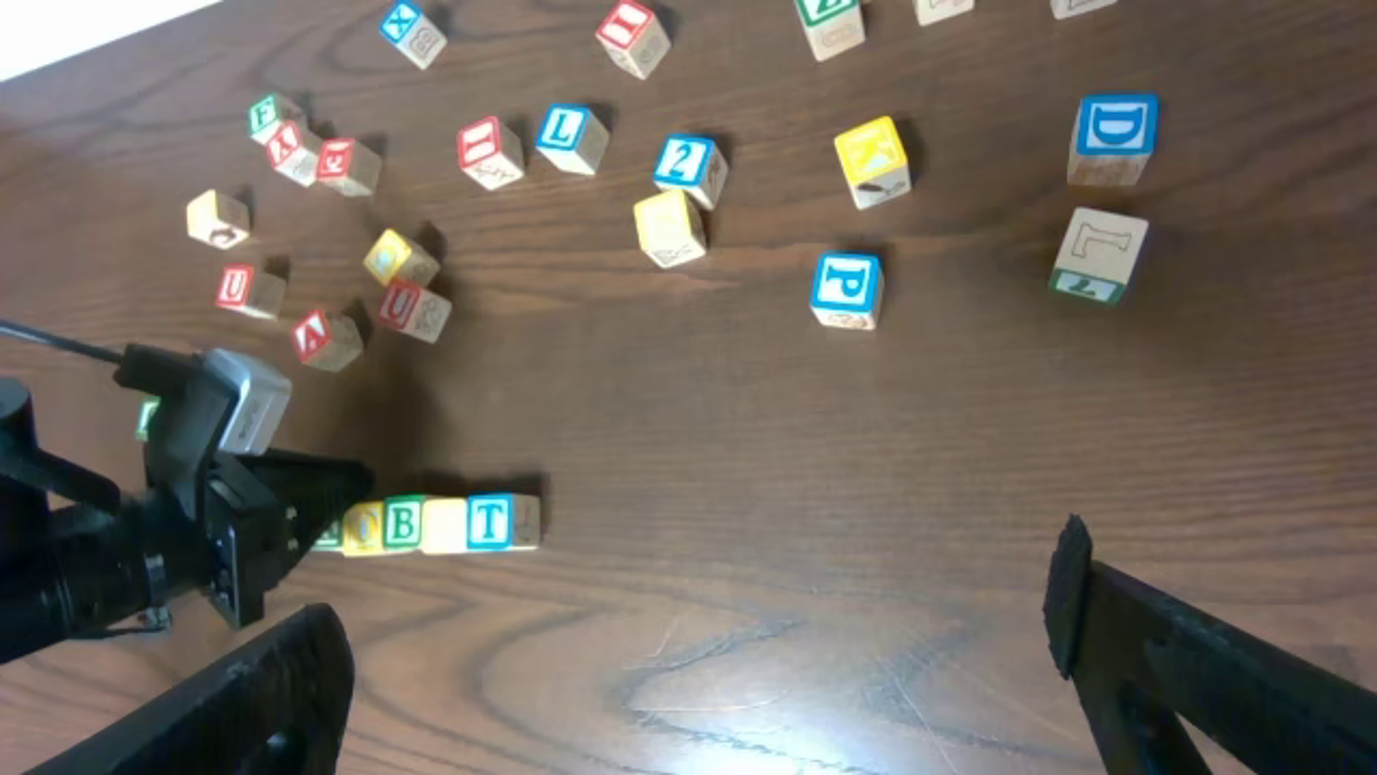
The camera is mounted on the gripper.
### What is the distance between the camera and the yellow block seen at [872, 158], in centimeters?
Approximately 35.2 cm.

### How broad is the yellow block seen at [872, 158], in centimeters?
Approximately 2.9 cm.

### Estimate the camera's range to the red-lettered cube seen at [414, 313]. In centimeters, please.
Approximately 44.0 cm.

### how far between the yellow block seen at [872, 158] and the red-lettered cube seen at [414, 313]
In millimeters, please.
Approximately 288 mm.

